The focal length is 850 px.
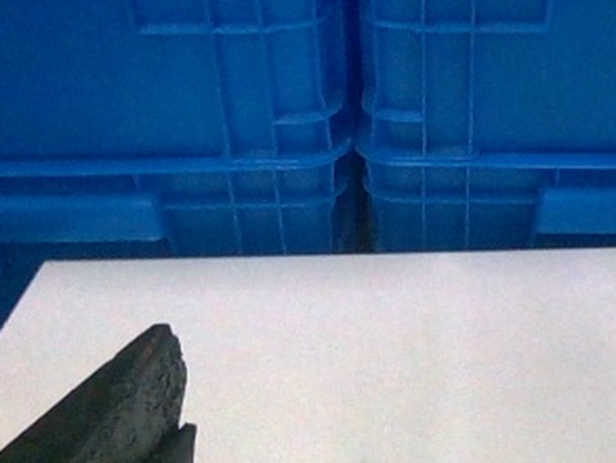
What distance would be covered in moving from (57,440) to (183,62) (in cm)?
38.8

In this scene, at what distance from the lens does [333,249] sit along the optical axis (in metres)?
0.524

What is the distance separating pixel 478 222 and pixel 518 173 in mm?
41

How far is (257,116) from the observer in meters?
0.472

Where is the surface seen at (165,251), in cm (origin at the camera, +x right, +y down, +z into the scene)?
(-8.3, 1.1, 53.0)

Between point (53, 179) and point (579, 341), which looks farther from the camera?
point (53, 179)

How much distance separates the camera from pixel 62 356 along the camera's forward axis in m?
0.454

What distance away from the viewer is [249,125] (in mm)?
475

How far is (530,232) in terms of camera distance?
49.9 cm

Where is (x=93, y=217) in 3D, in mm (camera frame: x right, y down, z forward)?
(-118, -9, 506)

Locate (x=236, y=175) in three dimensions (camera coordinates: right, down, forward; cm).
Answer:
(-3.9, -3.2, 49.4)

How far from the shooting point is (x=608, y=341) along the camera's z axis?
42.0 cm

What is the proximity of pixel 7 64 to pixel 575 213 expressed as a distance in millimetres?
317

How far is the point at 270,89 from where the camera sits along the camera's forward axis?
1.513 ft

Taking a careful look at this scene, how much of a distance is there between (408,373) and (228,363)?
0.294 ft

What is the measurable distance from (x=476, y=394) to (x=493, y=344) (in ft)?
0.114

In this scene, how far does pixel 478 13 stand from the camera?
1.402 feet

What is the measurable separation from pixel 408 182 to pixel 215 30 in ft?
0.454

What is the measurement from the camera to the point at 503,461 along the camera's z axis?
1.208ft

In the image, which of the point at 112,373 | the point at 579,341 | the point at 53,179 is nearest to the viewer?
the point at 112,373

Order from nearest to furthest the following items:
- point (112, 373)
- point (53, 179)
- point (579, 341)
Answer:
point (112, 373), point (579, 341), point (53, 179)
